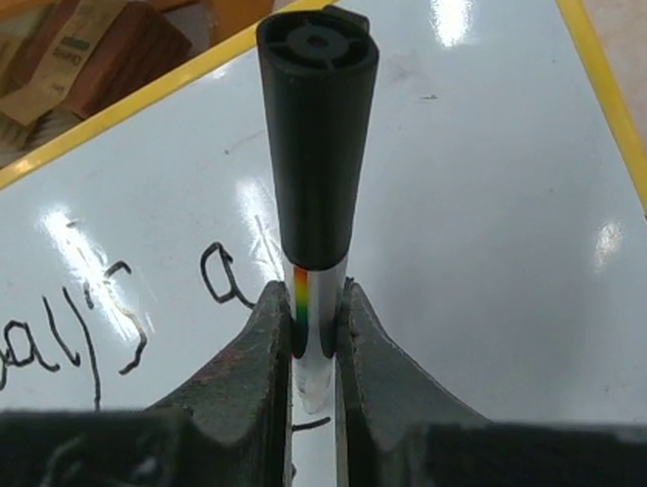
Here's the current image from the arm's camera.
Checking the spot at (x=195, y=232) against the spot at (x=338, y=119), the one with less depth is the spot at (x=338, y=119).
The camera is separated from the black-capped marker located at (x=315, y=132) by 2.7 inches.
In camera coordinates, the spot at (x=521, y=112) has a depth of 6.6 inches.
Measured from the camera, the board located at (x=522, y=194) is 6.8 inches away.
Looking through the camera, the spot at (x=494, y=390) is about 7.7 inches away.
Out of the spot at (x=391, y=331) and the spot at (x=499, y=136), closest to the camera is the spot at (x=499, y=136).
